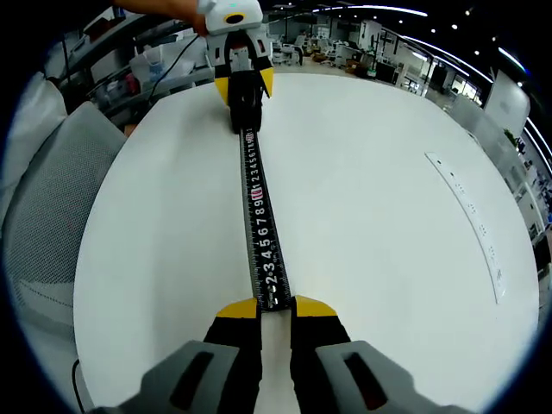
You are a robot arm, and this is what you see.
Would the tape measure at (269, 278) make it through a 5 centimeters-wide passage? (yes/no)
Yes
